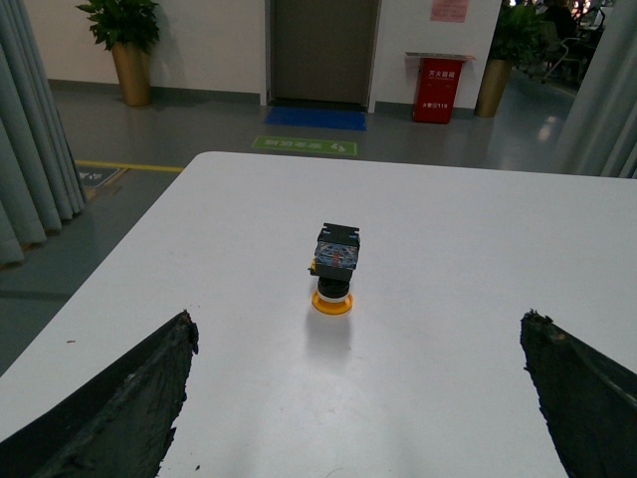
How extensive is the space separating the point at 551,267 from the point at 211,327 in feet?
1.242

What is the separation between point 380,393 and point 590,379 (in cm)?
22.6

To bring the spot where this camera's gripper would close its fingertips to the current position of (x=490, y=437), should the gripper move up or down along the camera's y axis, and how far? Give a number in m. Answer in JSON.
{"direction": "down", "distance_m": 0.106}

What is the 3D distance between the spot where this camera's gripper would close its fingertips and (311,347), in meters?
0.233

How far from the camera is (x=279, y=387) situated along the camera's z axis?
0.288m

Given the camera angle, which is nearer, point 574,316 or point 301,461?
point 301,461

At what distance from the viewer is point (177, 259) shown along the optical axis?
1.405ft

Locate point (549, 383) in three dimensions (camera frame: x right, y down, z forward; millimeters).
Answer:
(51, 31, 87)

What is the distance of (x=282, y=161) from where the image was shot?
711mm

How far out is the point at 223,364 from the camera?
0.999ft

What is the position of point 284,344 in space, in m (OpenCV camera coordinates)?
(-0.028, 0.081, 0.327)

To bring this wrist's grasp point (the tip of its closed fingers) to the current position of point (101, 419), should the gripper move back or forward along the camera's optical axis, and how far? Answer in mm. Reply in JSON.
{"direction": "back", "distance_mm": 38}

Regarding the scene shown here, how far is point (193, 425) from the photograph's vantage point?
0.847 ft

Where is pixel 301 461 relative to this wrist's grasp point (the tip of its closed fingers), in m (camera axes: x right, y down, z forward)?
(-0.019, 0.111, 0.140)

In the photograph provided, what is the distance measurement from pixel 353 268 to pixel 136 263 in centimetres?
23.7

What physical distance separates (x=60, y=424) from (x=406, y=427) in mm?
245

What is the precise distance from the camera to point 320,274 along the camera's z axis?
1.129 feet

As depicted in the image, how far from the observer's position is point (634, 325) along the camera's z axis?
0.372 m

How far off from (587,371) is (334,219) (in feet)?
1.486

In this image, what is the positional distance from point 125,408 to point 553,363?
8.8 cm

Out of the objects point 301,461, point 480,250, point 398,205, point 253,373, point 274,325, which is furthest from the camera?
point 398,205

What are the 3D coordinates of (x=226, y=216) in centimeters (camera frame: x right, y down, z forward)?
(-12.0, -3.7, 51.8)

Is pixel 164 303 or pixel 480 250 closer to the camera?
pixel 164 303

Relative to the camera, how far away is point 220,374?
296mm

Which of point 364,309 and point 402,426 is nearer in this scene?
point 402,426

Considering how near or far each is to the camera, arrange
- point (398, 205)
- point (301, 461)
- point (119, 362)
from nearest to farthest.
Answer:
point (119, 362) < point (301, 461) < point (398, 205)

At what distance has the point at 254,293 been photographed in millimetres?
384
